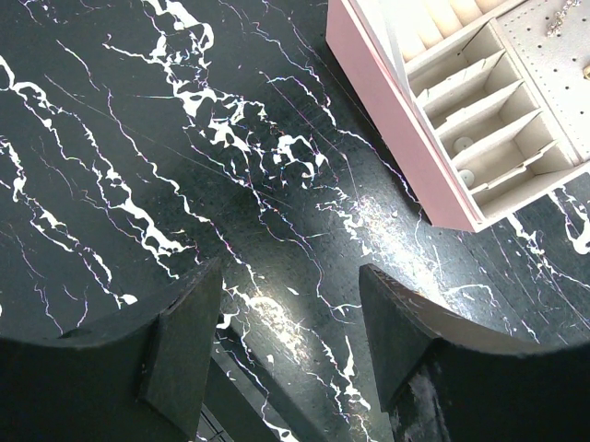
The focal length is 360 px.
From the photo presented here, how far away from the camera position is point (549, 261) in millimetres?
284

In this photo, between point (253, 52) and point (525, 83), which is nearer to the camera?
point (525, 83)

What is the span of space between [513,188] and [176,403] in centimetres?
23.7

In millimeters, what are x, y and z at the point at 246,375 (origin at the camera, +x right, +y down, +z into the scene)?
(-41, 126, 298)

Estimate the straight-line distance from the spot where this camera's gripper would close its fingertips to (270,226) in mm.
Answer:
145

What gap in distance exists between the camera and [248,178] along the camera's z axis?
29.1 cm

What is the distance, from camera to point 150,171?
29.4cm

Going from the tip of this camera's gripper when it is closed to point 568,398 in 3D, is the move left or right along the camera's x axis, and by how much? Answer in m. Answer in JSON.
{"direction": "right", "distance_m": 0.034}

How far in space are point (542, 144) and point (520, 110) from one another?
2.5cm

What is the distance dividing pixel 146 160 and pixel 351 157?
0.168 m

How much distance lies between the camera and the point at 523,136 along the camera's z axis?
8.92 inches

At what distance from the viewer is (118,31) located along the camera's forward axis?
0.291 meters

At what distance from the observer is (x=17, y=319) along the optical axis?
304 millimetres

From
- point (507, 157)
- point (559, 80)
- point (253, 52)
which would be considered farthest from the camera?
point (253, 52)

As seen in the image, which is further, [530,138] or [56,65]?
[56,65]

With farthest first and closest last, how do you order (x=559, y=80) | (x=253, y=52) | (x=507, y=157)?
1. (x=253, y=52)
2. (x=507, y=157)
3. (x=559, y=80)

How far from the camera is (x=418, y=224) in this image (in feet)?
0.941

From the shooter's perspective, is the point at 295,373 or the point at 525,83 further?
the point at 295,373

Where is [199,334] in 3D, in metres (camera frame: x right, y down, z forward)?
(-0.031, 0.036, 0.115)

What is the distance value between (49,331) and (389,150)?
1.055ft

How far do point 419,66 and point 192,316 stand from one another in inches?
7.71

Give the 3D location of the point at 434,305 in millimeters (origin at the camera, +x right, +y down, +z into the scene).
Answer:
(38, 22, 97)

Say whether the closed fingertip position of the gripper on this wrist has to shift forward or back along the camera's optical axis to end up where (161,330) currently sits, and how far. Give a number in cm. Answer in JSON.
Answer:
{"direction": "back", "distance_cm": 6.7}

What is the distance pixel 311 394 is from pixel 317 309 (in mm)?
72

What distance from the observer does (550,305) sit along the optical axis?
28.5 centimetres

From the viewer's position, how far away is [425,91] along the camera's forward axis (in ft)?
0.682

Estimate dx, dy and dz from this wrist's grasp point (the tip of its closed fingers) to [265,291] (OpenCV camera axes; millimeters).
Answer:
(-24, 36, 145)
